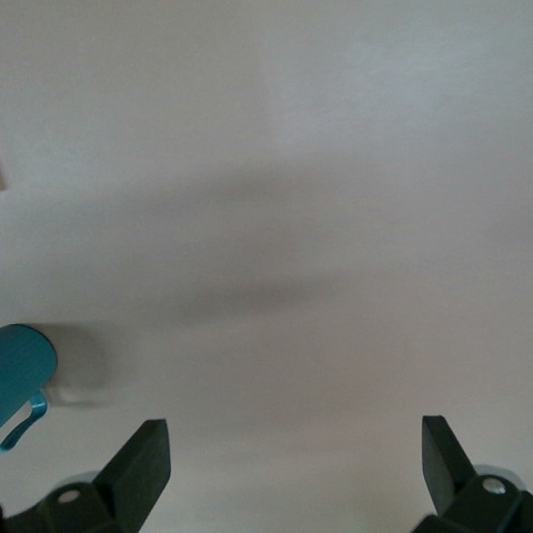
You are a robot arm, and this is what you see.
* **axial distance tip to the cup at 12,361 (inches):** 9.5
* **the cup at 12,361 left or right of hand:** left
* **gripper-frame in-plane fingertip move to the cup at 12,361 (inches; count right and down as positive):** (-11.2, 2.3)
